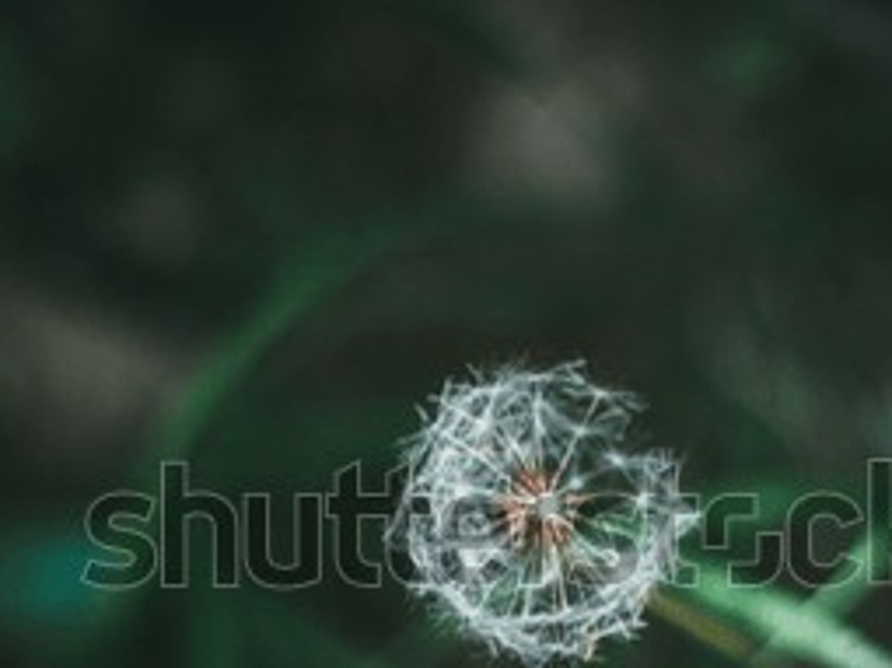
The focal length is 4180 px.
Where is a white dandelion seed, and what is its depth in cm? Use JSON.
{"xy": [536, 515], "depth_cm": 58.9}
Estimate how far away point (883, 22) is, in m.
0.65
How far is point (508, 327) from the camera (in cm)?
67.2
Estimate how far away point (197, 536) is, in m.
0.61
